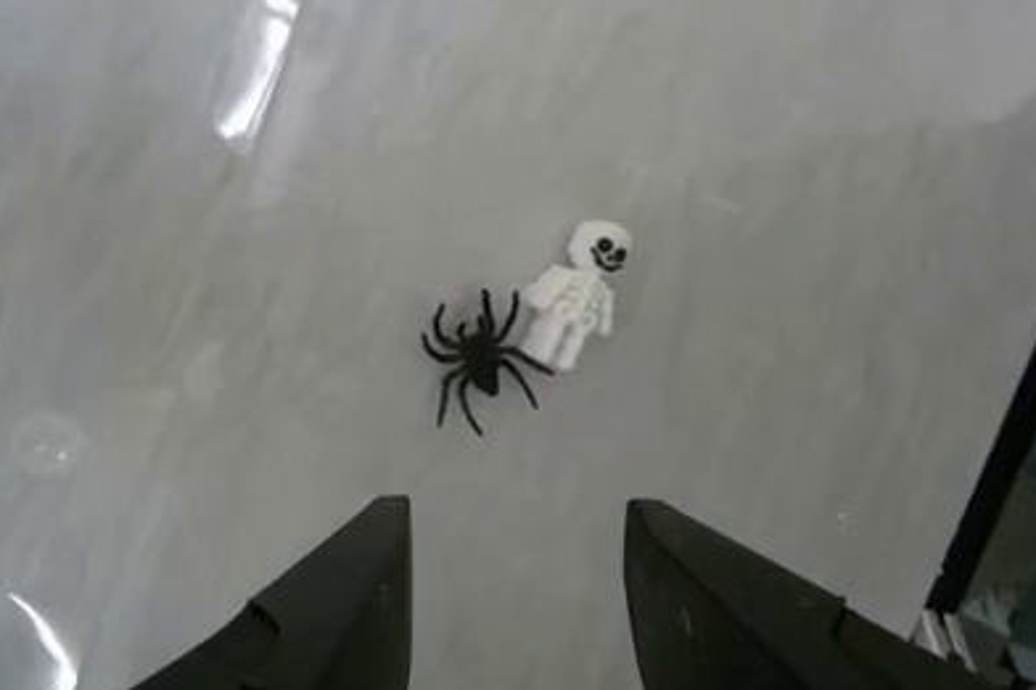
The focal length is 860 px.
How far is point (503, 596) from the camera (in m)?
0.218
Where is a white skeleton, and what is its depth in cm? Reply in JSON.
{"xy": [574, 297], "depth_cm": 19.7}
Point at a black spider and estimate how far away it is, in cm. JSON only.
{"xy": [477, 363], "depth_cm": 19.6}
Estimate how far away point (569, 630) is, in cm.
22.9
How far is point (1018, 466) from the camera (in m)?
0.283
